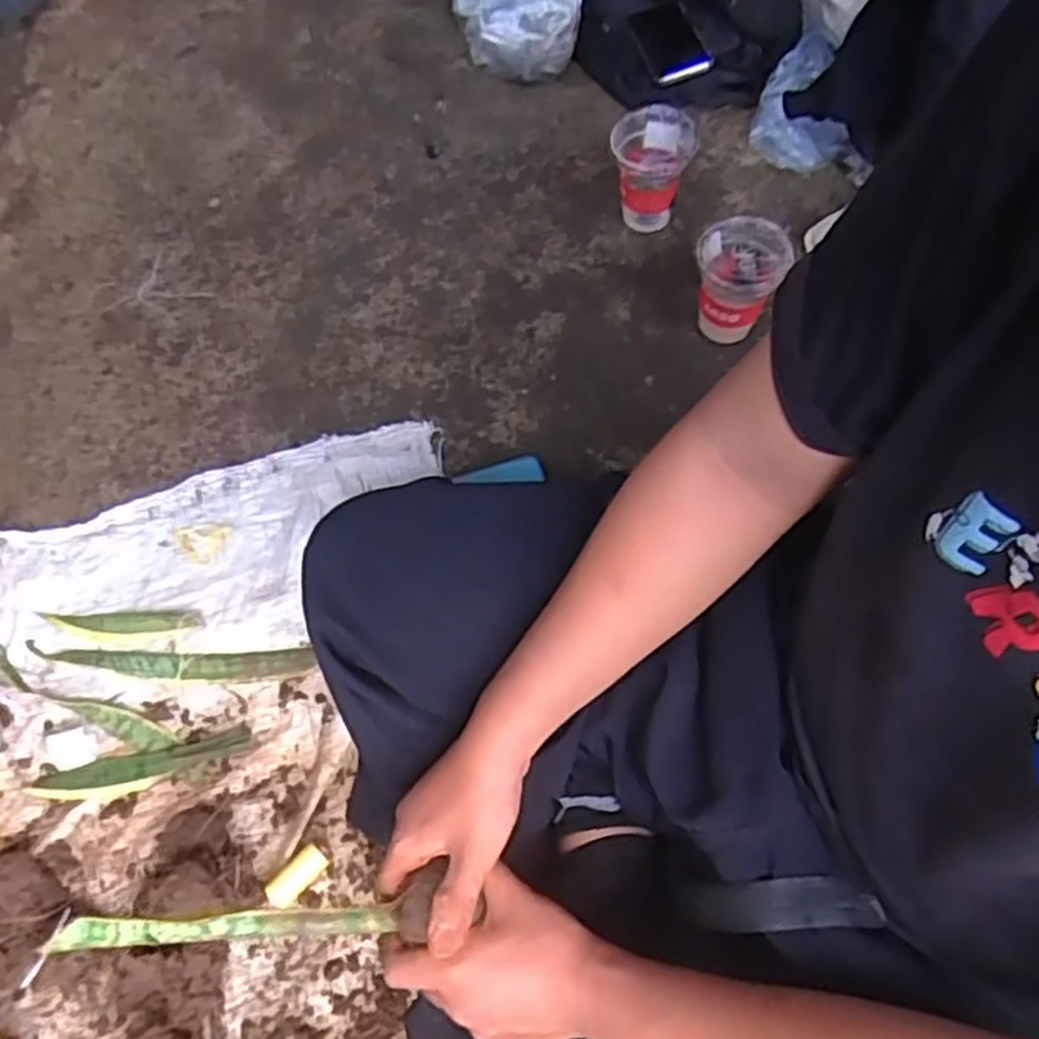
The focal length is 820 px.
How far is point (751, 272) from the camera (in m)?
0.833
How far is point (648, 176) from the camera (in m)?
0.913
